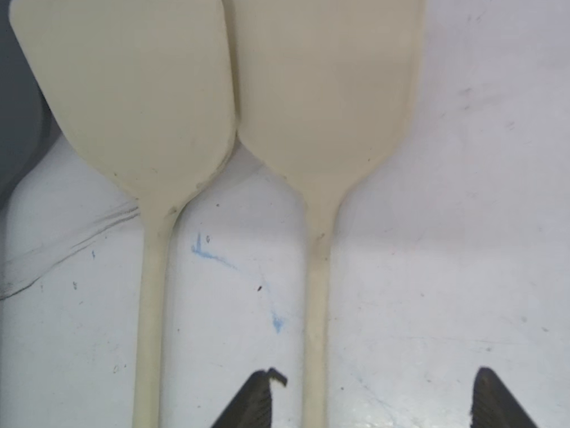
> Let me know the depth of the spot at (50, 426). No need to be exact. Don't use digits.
nine inches
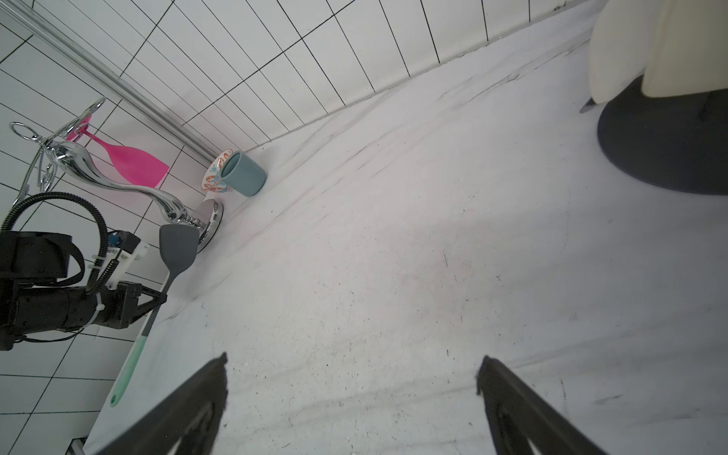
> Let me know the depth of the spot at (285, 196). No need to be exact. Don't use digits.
twenty inches
